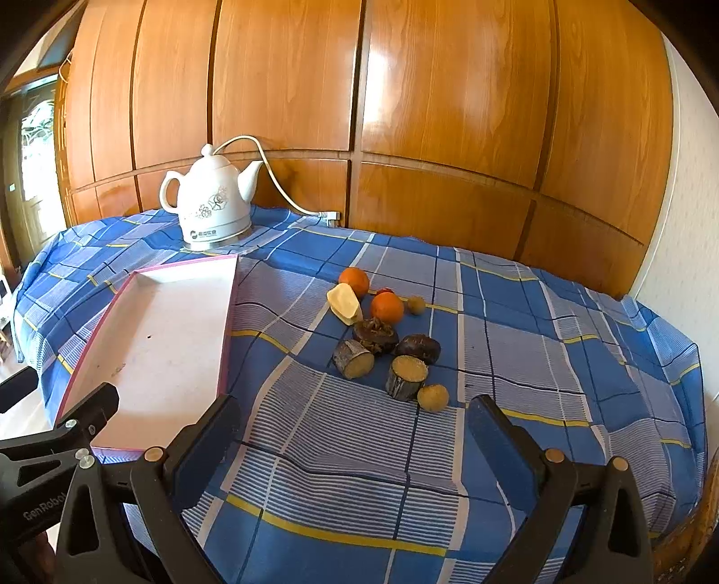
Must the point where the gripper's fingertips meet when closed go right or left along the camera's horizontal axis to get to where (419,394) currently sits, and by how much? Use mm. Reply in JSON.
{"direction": "right", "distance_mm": 57}

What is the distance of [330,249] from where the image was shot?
0.469 m

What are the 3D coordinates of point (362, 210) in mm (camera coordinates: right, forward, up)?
(19, 562, 221)

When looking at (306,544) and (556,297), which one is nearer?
(306,544)

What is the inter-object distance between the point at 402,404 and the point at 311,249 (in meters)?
0.314

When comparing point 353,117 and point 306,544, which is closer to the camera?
point 306,544

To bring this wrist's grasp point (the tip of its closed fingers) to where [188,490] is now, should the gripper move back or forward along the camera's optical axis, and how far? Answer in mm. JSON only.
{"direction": "back", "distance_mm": 72}

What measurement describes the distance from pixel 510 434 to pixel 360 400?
6.92 inches

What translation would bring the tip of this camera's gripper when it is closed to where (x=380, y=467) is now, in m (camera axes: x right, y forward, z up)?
(0.018, 0.051, -0.076)

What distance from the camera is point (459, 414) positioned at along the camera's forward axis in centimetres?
23.0

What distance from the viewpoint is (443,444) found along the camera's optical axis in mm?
204

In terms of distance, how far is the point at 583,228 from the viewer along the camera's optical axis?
429 mm

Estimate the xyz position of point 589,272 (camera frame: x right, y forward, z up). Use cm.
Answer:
(56.1, 47.5, 10.1)

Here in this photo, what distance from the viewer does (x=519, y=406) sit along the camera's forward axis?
0.235 m

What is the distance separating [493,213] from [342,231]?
0.316 m

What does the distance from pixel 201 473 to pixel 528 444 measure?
4.07 inches

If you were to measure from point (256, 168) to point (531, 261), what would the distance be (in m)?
0.599

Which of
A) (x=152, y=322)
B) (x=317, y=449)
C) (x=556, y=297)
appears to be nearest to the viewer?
(x=317, y=449)

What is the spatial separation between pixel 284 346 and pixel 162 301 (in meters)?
0.206

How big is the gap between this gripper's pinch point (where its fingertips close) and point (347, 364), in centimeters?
11.4

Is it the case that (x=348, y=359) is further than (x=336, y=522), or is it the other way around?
(x=348, y=359)

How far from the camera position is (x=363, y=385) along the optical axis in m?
0.253

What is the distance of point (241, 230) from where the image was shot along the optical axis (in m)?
0.486

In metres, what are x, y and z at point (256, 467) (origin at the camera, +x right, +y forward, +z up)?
(-0.071, 0.169, -0.111)

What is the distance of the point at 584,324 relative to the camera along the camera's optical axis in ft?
1.052

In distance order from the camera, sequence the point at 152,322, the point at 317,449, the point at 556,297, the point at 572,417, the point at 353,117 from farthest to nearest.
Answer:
the point at 353,117, the point at 556,297, the point at 152,322, the point at 572,417, the point at 317,449

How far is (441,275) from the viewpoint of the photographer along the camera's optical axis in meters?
0.434
